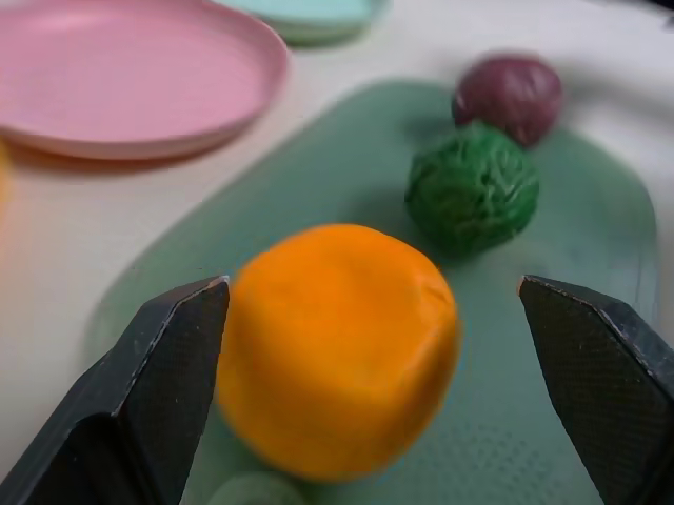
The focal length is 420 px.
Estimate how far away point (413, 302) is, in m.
0.103
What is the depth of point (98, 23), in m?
0.298
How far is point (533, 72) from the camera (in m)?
0.229
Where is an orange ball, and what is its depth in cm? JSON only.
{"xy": [337, 348], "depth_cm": 9.3}
